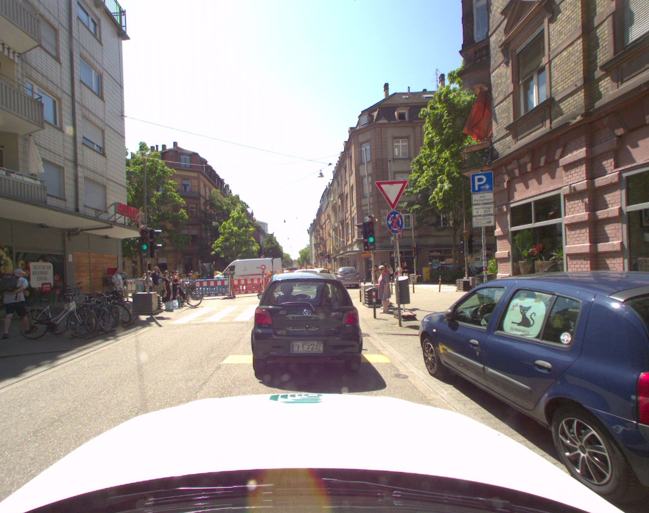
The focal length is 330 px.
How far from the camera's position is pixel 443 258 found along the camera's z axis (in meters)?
38.7

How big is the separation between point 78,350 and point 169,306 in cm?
718

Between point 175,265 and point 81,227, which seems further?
point 175,265

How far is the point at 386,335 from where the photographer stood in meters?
7.66

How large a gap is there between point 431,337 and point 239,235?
35155 mm

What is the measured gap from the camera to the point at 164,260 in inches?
1723

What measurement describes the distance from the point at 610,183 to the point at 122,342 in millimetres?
11264

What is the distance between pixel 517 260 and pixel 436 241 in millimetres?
23902

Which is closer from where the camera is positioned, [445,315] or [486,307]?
[486,307]

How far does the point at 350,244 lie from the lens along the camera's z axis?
39425 mm

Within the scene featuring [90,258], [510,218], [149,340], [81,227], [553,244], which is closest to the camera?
[149,340]

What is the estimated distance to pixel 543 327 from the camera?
9.14 ft

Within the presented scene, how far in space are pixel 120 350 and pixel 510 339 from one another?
6821 mm

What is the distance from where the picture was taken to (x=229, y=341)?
688 cm

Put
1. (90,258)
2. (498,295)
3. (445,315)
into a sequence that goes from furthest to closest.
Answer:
(90,258) > (445,315) > (498,295)

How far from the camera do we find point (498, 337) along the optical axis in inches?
129

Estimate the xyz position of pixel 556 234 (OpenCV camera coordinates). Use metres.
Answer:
(5.67, -0.52, 8.77)

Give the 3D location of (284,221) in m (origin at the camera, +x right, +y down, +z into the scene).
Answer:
(-6.43, -5.32, 50.10)

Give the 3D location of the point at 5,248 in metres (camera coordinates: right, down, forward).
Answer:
(-10.68, -0.29, 9.86)

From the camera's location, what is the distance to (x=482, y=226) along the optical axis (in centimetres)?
777

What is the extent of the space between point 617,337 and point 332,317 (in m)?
2.88

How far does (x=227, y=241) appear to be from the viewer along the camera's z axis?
42.0 m
